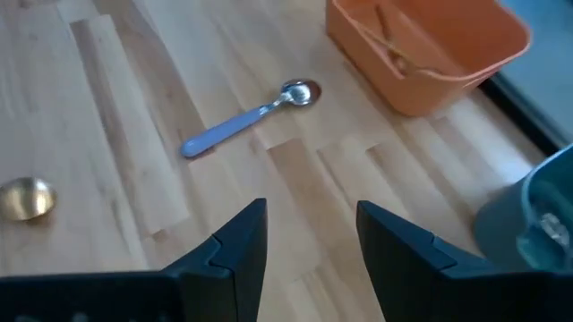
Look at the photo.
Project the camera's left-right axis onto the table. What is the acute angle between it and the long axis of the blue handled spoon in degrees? 40
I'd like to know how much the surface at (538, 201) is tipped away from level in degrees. 5
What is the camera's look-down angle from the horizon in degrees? 63
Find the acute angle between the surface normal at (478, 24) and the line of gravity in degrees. 84
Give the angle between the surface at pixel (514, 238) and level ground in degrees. 78
